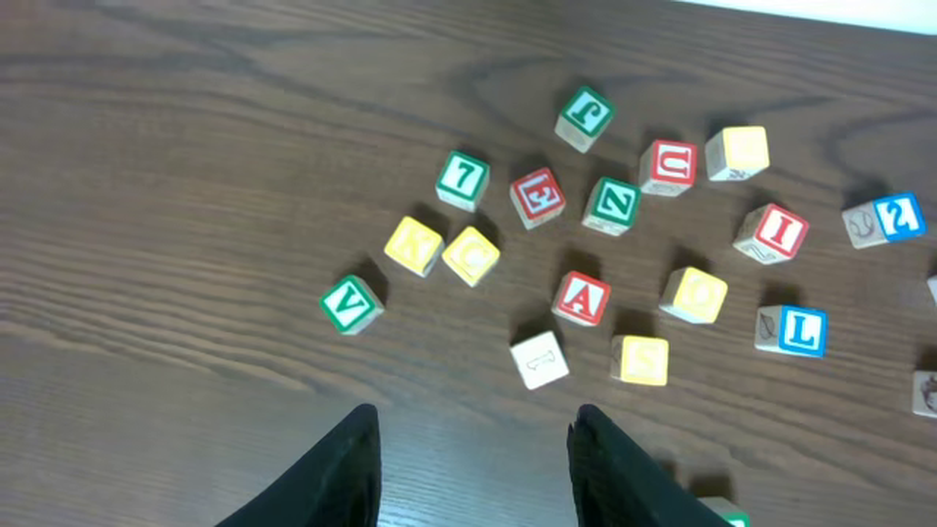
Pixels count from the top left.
**From the camera's view, the space between the block @ (694,293) and the yellow cube @ (470,256) lies on which side of the yellow cube @ (470,256), right or left?**
Right

**To check whether a tray fits between them, you run a ruler from the yellow cube @ (470,256) toward the block @ (694,293). Which way in the picture does it point, right or left?**
Right

